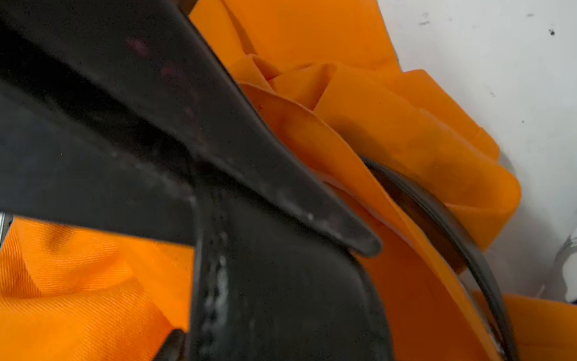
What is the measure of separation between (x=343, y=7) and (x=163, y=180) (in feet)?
1.162

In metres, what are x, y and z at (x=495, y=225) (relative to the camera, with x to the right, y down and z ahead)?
(0.116, 0.022, 0.232)

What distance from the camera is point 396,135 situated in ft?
0.808

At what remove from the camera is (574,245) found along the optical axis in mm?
263

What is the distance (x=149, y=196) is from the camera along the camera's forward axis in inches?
2.65

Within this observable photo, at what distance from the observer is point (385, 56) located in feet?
1.149

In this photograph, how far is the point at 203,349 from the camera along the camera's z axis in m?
0.063

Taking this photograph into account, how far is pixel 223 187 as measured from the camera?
0.233 ft

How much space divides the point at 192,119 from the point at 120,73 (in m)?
0.013

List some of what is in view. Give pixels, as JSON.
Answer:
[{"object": "black stitched belt", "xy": [279, 325]}]

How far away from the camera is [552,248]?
0.289 meters

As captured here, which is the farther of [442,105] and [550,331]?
[442,105]

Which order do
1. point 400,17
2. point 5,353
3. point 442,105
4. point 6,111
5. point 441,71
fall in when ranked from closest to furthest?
point 6,111 < point 5,353 < point 442,105 < point 441,71 < point 400,17

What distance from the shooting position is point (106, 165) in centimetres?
6.4

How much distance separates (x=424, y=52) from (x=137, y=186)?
34.3 cm

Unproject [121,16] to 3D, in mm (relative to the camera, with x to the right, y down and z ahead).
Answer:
(-27, -25, 59)

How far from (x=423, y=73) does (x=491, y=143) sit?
7.0 cm

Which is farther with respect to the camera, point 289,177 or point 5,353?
point 5,353
